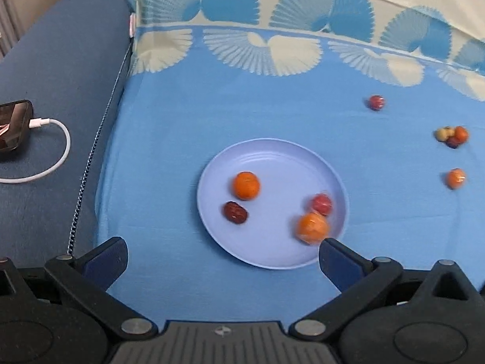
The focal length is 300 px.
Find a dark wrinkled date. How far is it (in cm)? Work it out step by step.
Position in the image: (235, 212)
Edge pixels: (223, 205), (245, 221)
Size in pixels = √((245 − 223)² + (221 − 205)²) = 27 px
True size ≈ 3.4 cm
Distance from the camera = focal length × true size / size in pixels = 300 × 3.4 / 27 = 37.8 cm
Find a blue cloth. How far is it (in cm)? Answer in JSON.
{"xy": [274, 110], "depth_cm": 51.5}
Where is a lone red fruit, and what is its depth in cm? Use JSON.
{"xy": [376, 102], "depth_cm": 51.5}
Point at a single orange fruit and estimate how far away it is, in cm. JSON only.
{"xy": [455, 178], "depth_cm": 40.2}
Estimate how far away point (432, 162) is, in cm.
45.1
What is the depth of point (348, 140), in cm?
47.6
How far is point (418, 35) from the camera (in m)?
0.630
